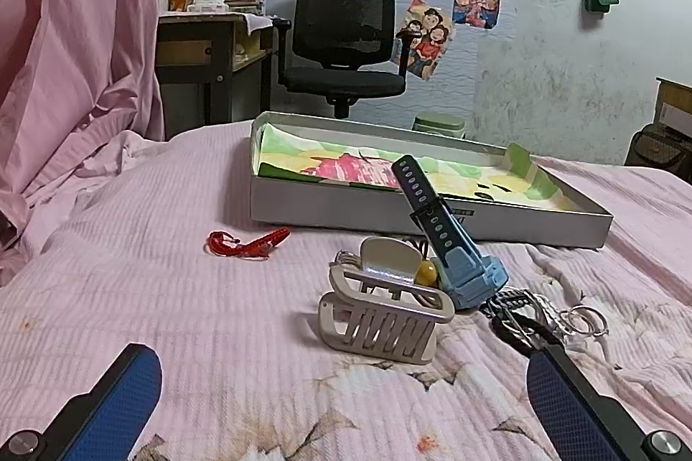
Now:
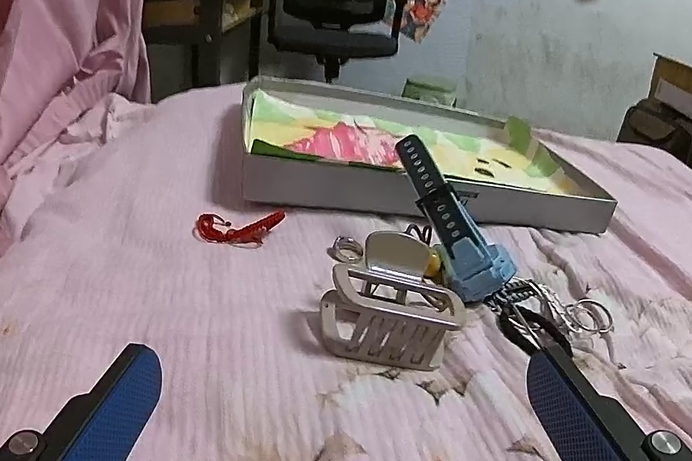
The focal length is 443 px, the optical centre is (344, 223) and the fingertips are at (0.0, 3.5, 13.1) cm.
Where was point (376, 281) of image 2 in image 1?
[371, 283]
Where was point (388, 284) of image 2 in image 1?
[383, 286]
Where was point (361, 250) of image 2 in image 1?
[358, 258]
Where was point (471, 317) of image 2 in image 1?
[466, 321]
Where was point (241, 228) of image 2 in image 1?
[248, 243]
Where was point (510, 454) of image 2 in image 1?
[496, 433]
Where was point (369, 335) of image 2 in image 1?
[362, 329]
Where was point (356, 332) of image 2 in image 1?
[350, 327]
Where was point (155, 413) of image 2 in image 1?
[161, 398]
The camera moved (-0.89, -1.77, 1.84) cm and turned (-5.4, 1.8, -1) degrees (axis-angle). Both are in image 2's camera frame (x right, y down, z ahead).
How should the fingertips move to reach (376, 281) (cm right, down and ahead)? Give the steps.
Same point in image 1: (371, 283)
Lens distortion: small
With the camera's turn undone = (371, 283) rotated by (5.4, -1.8, 1) degrees = (356, 241)
Disparity in y = 241 − 281 = -40 px
Pixels from centre = 241 − 223 = 18 px
Depth = (focal length × move down − pixels from centre × move ahead) ÷ disparity = (443 × (-1.77) − 18 × 1.84) ÷ (-40) = (-784.11 − 33.12) ÷ (-40) = -817.23 ÷ (-40) = 20.4 cm
Right of the camera = (x − centre x) × depth ÷ focal length = (376 − 344) × 20.4 ÷ 443 = 1.5 cm
Down from the camera = (y − centre y) × depth ÷ focal length = (281 − 223) × 20.4 ÷ 443 = 2.7 cm
Offset = (right, down, depth) − fingertips = (1.5, 2.7, 20.4) − (0.0, 3.5, 13.1) = (1.5, -0.8, 7.3) cm
Between the fingers? no
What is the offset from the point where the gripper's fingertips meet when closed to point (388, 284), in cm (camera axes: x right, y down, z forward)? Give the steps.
Same point in image 1: (383, 286)
Lens distortion: small
With the camera's turn undone = (383, 286) rotated by (5.4, -1.8, 1) degrees = (368, 244)
Disparity in y = 244 − 284 = -40 px
Pixels from centre = 244 − 223 = 21 px
Depth = (focal length × move down − pixels from centre × move ahead) ÷ disparity = (443 × (-1.77) − 21 × 1.84) ÷ (-40) = (-784.11 − 38.64) ÷ (-40) = -822.75 ÷ (-40) = 20.6 cm
Right of the camera = (x − centre x) × depth ÷ focal length = (388 − 344) × 20.6 ÷ 443 = 2.0 cm
Down from the camera = (y − centre y) × depth ÷ focal length = (284 − 223) × 20.6 ÷ 443 = 2.8 cm
Offset = (right, down, depth) − fingertips = (2.0, 2.8, 20.6) − (0.0, 3.5, 13.1) = (2.0, -0.7, 7.5) cm
Between the fingers? no
